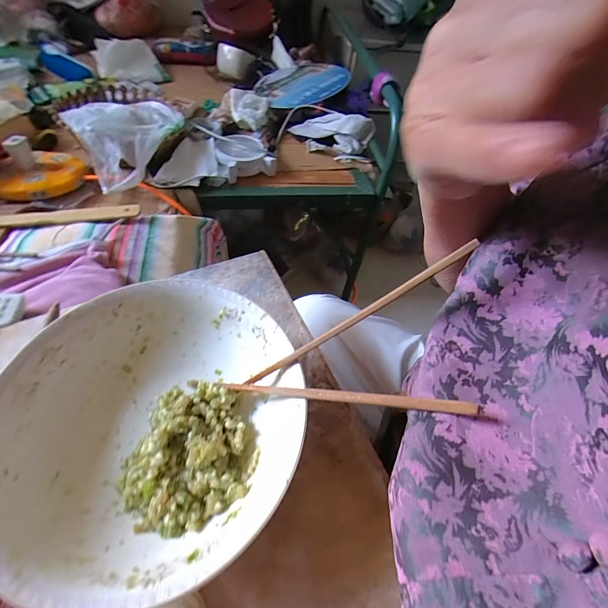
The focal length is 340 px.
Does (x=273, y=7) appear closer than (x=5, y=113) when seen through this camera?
No

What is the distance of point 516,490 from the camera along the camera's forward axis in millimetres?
165

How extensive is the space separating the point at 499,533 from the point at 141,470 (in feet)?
0.733

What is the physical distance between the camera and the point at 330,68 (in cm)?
97.4

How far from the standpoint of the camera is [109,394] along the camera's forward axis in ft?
0.984

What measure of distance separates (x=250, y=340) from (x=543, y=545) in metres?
0.224

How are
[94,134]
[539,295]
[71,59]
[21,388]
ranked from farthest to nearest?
[71,59], [94,134], [21,388], [539,295]

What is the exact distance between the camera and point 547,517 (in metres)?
0.153

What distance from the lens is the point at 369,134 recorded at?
81.0 cm

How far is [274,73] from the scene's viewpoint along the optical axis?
102.9 centimetres

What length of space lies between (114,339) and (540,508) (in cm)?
32.1

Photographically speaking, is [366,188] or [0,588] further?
[366,188]

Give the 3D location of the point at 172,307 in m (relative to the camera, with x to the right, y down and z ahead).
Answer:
(-0.122, 0.003, 0.312)

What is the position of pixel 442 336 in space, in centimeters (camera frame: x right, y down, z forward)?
(8.8, 2.1, 21.8)

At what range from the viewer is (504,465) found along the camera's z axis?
0.171m

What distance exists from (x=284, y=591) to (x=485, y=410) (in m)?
0.184

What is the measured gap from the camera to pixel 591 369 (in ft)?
0.531

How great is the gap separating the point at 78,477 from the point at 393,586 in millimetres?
244

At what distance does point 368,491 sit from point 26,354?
28.8 cm

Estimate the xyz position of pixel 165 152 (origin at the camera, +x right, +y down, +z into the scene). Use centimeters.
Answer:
(-30.3, -33.2, 72.9)

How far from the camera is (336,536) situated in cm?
25.4

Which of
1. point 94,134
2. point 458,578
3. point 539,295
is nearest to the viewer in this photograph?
point 458,578

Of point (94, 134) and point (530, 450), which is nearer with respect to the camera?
point (530, 450)
